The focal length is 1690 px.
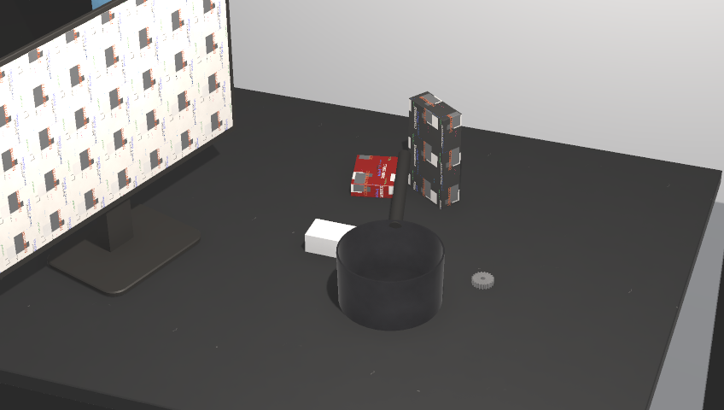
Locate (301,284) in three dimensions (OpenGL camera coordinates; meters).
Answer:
(-0.097, -0.127, -2.735)

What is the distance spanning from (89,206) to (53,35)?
1.052ft

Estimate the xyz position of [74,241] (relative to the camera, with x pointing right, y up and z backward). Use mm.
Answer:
(-479, -60, -2822)

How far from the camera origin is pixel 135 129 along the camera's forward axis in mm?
2724

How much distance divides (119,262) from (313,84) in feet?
2.430

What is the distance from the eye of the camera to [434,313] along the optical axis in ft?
8.716

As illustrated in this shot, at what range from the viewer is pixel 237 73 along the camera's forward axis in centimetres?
340.8

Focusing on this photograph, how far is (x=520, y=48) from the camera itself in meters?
3.160

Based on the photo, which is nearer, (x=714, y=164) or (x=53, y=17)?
(x=714, y=164)

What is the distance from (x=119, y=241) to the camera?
9.204 ft

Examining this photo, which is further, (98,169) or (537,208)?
(537,208)

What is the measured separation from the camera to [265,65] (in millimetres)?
3374

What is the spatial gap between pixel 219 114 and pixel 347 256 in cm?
37.2

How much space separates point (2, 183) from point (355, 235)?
1.842 feet

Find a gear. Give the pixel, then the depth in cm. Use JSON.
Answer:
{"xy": [482, 280], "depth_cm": 272.4}

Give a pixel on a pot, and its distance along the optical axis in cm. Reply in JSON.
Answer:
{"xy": [391, 261], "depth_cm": 275.7}

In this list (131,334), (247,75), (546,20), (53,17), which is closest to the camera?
(131,334)

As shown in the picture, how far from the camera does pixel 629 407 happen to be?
2.476 metres

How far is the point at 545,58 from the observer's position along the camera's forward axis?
3.154 m
